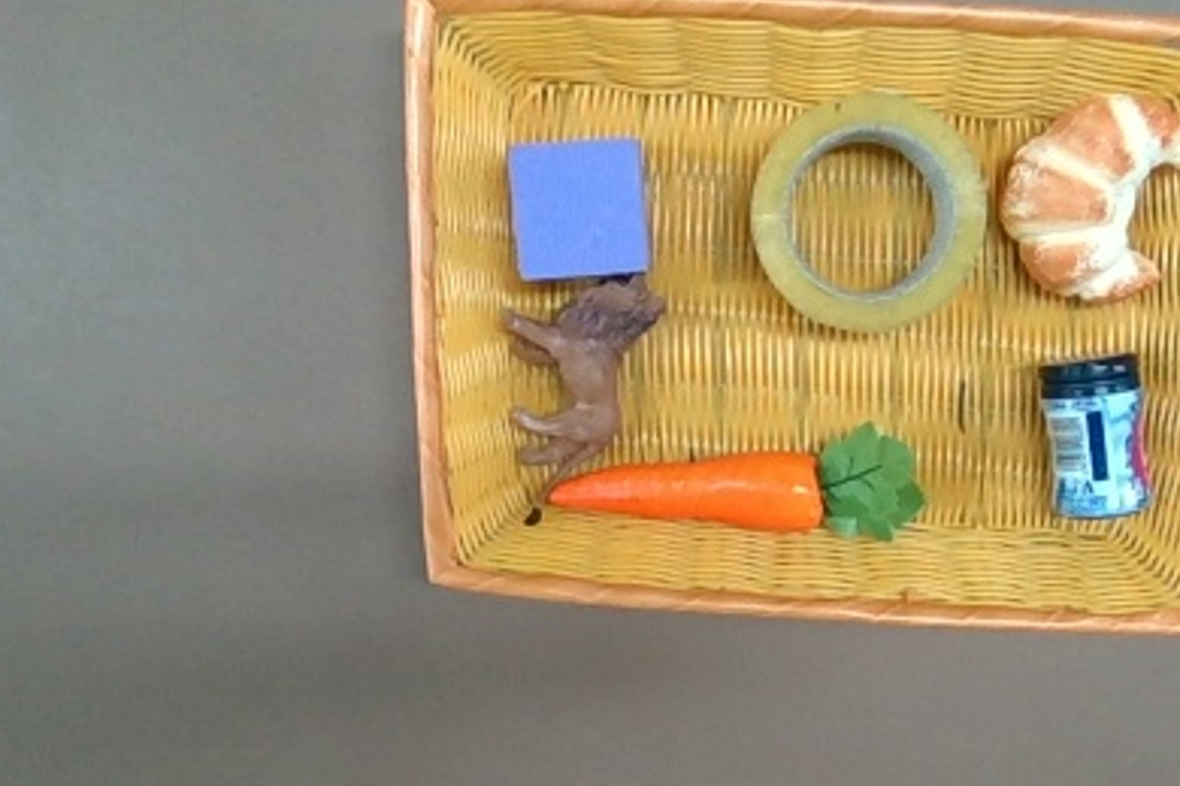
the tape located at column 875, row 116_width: 110 mm
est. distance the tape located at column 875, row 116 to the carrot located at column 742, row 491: 192 mm
